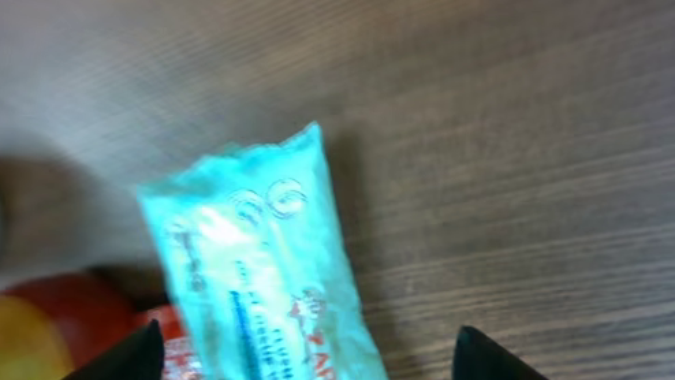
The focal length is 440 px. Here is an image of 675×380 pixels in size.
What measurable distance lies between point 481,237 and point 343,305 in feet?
0.191

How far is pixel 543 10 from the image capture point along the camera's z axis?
162mm

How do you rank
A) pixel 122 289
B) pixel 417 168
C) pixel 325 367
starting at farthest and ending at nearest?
pixel 122 289
pixel 417 168
pixel 325 367

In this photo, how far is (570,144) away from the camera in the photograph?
6.42 inches

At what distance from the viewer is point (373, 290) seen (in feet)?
0.597

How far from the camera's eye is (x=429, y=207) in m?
0.175

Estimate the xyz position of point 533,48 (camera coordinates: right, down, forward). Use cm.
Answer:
(7.0, -5.1, 16.3)

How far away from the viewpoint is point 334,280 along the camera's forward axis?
0.160 metres

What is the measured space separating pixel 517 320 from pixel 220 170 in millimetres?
125

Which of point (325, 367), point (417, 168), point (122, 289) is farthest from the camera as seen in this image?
point (122, 289)

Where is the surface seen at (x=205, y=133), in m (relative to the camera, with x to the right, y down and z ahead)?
(-0.058, -0.025, 0.192)

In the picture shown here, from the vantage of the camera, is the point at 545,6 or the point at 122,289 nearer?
the point at 545,6

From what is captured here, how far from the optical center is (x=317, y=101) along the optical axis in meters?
0.181

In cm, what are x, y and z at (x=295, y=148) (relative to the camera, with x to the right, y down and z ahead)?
(-1.5, -1.5, 15.8)

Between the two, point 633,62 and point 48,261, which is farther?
point 48,261

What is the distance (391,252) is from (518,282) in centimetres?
4.8

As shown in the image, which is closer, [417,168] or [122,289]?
[417,168]

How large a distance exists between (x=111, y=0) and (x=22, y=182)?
0.103m

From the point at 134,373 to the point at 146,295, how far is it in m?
0.138

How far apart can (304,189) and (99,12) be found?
137 mm

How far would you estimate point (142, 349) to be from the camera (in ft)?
0.269

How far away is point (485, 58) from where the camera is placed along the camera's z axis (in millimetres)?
167

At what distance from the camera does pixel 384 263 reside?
0.180m
